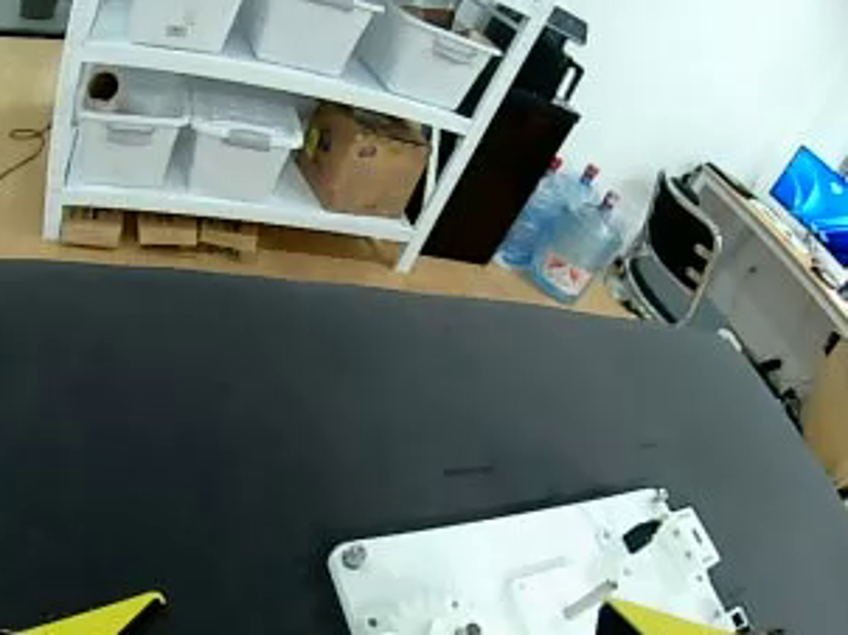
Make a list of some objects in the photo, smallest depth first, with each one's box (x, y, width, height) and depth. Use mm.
- white metal shelf: [79, 3, 393, 132], 1036 mm
- office chair: [612, 174, 110, 152], 1231 mm
- white plastic bin: [70, 73, 121, 115], 1272 mm
- white plastic bin: [359, 3, 141, 107], 1365 mm
- white plastic bin: [188, 87, 115, 112], 1366 mm
- brown cardboard box: [298, 104, 132, 112], 1571 mm
- white metal shelf: [65, 155, 348, 87], 1596 mm
- large water bottle: [497, 157, 101, 113], 2010 mm
- large water bottle: [531, 191, 92, 112], 2017 mm

